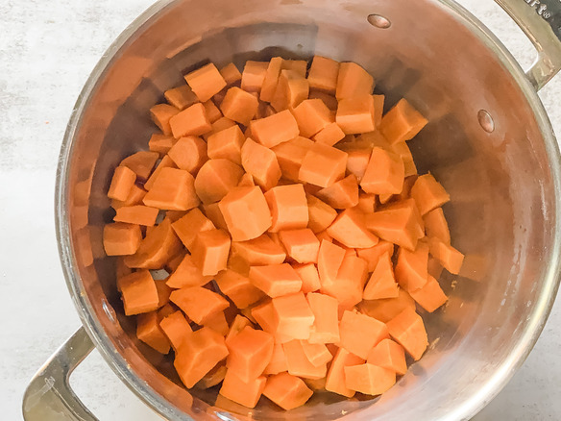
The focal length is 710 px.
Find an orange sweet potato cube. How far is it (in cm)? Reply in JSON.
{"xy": [172, 191], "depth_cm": 33.3}
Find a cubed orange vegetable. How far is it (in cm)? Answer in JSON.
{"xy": [199, 355], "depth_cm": 31.9}
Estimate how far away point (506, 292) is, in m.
0.324
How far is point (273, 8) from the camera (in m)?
0.333
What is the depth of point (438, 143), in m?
0.364
